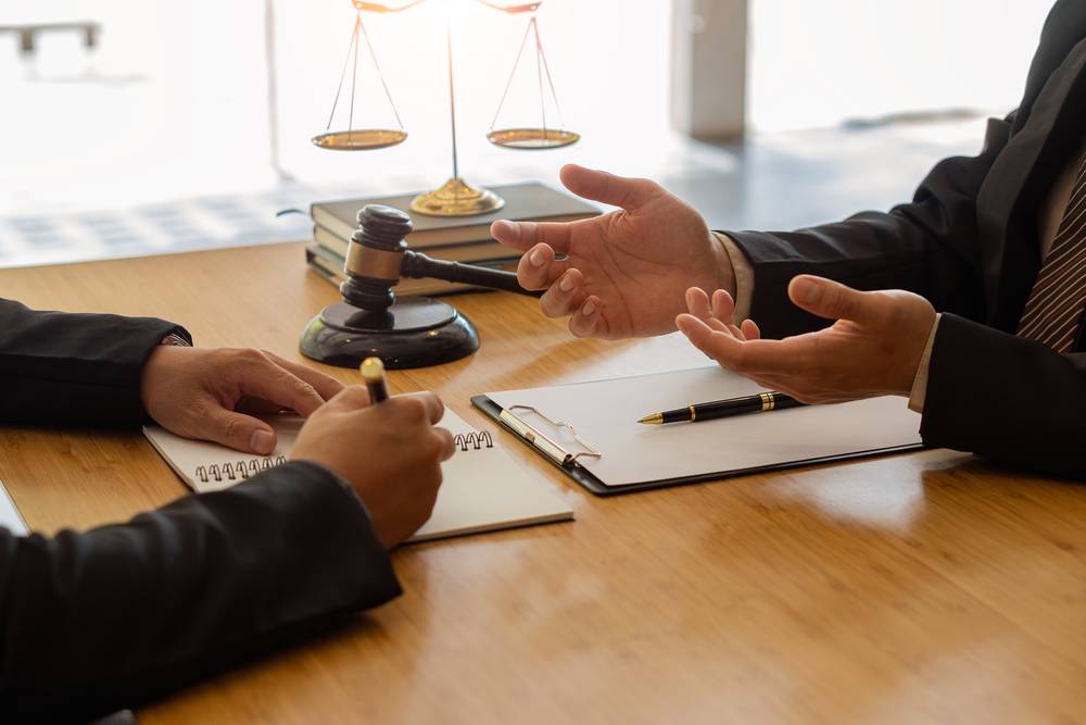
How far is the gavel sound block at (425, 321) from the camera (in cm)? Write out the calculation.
Edges: (359, 211), (539, 296)
Actual size across the view ≈ 14.0 cm
Size in the image = √((539 − 359)² + (296 − 211)²) = 199 px
Focal length ≈ 2520 px
Distance from the camera = focal length × actual size / size in the image = 2520 × 14.0 / 199 = 177.3 cm
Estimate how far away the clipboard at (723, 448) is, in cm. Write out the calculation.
Edges: (527, 445), (902, 400)
Actual size across the view ≈ 24.1 cm
Size in the image = √((902 − 527)² + (445 − 400)²) = 378 px
Distance from the camera = focal length × actual size / size in the image = 2520 × 24.1 / 378 = 160.7 cm
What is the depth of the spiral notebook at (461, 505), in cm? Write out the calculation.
Edges: (144, 429), (571, 518)
Actual size across the view ≈ 26.7 cm
Size in the image = √((571 − 144)² + (518 − 429)²) = 436 px
Distance from the camera = focal length × actual size / size in the image = 2520 × 26.7 / 436 = 154.3 cm
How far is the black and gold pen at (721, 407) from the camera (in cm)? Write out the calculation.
Edges: (639, 420), (794, 398)
Actual size across the view ≈ 10.2 cm
Size in the image = √((794 − 639)² + (420 − 398)²) = 157 px
Distance from the camera = focal length × actual size / size in the image = 2520 × 10.2 / 157 = 163.7 cm
